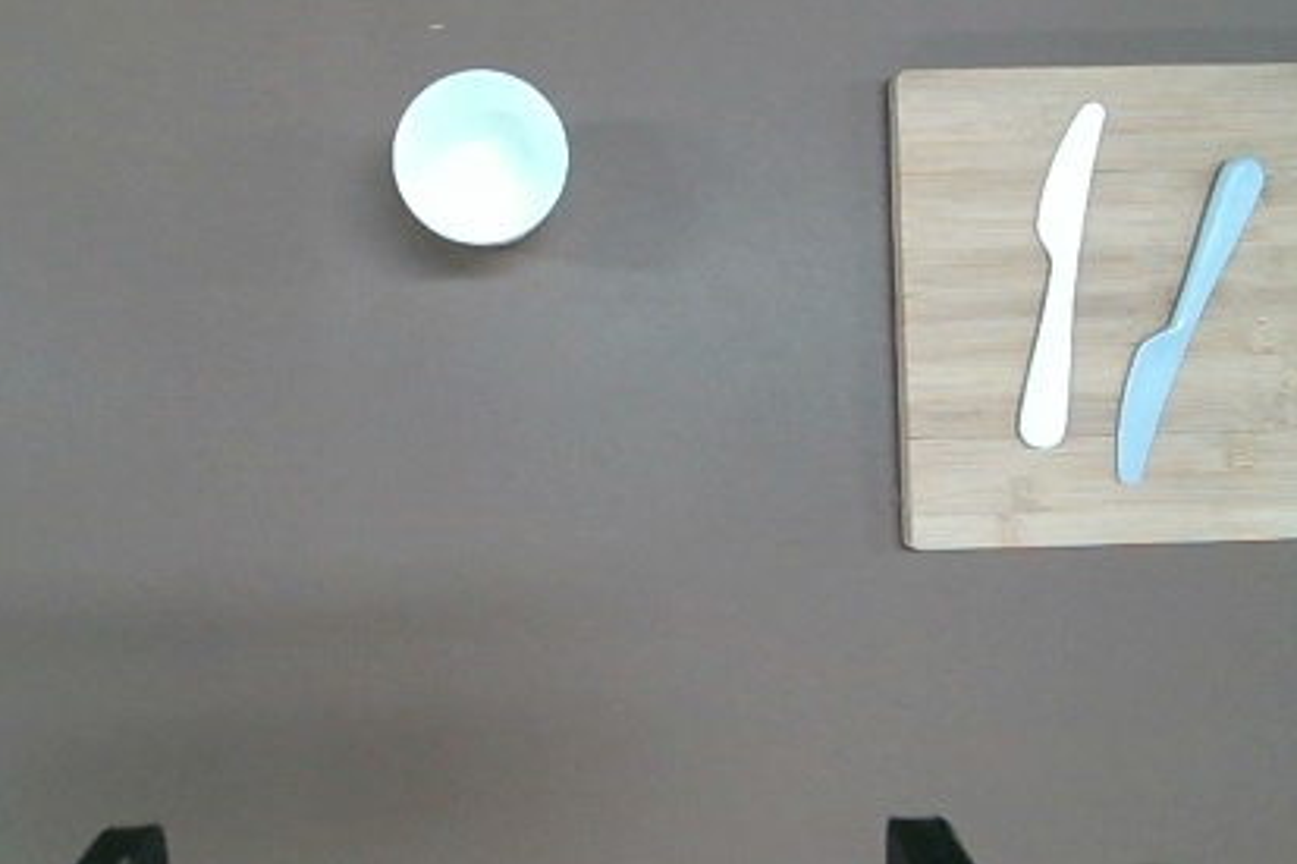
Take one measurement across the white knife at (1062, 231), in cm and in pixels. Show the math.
Real size ~ 16.9 cm
Edges: (1036, 447), (1077, 111)
Apparent size = sqrt((1077 - 1036)**2 + (447 - 111)**2) = 338 px
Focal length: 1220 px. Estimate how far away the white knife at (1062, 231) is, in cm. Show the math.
Distance = focal length * real size / apparent size = 1220 * 16.9 / 338 = 61.0 cm
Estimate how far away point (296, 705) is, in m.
0.605
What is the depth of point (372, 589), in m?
0.607
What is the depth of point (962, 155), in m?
0.602
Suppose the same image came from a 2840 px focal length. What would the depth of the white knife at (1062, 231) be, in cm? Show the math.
Distance = focal length * real size / apparent size = 2840 * 16.9 / 338 = 142.0 cm
